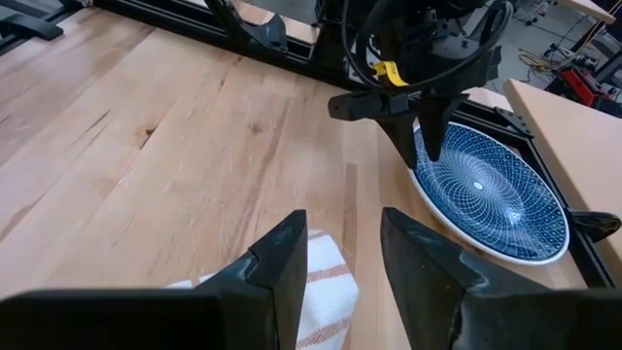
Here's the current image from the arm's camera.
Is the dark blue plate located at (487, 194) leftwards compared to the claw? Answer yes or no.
No.
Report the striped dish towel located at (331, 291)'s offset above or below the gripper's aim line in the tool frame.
Down: 7.2 centimetres.
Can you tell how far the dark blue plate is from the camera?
41.5 centimetres.
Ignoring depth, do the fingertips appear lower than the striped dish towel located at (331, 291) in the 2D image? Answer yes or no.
No.
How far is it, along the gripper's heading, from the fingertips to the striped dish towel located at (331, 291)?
5.2 centimetres.
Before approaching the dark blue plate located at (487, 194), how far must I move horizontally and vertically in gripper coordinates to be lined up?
Right: 22.3 centimetres, down: 11.5 centimetres.
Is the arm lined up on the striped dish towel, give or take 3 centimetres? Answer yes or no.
No.
